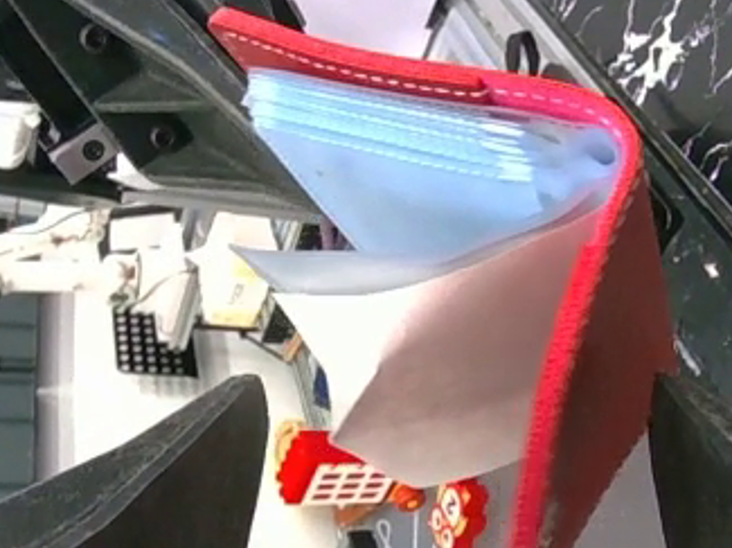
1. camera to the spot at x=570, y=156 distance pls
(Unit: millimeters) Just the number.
123
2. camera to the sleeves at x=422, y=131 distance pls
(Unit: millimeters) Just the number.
135
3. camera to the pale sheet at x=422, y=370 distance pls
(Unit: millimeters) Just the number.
130
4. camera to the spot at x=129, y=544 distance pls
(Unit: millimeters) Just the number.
92
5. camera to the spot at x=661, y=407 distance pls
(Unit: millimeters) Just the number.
137
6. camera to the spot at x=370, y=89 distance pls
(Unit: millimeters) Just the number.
142
